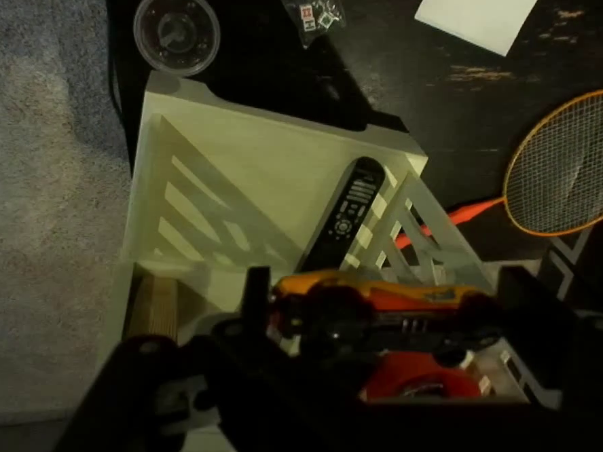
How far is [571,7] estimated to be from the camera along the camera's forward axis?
2.417 ft

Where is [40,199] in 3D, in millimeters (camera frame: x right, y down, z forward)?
(-654, -66, 1239)

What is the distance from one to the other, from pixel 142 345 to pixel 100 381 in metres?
0.012

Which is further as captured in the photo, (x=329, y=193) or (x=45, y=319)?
(x=45, y=319)

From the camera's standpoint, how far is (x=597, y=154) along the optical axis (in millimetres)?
887

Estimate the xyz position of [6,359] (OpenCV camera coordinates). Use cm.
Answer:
(-89.7, 40.6, 149.8)

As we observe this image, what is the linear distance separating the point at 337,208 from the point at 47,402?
1.382 meters

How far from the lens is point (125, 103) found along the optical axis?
71.2 centimetres

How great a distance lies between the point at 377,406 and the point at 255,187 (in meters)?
0.651

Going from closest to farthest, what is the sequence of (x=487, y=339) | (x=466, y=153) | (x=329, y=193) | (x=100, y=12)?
1. (x=487, y=339)
2. (x=329, y=193)
3. (x=466, y=153)
4. (x=100, y=12)

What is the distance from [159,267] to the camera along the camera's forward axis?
0.408 metres

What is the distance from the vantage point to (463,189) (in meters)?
0.884

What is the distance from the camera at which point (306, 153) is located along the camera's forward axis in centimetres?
71.2

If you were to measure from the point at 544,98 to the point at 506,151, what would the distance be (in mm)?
99

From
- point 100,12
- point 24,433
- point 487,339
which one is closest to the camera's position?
point 487,339

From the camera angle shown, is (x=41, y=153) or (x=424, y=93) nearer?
(x=424, y=93)

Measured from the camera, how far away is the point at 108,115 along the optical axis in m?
1.155

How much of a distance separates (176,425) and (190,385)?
0.011 m

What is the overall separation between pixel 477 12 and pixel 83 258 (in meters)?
1.127

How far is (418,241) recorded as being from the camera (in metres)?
0.699

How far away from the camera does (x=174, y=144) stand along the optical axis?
26.73 inches

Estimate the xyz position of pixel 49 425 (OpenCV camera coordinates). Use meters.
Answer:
(-0.877, 0.695, 1.712)

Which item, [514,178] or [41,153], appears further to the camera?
[41,153]
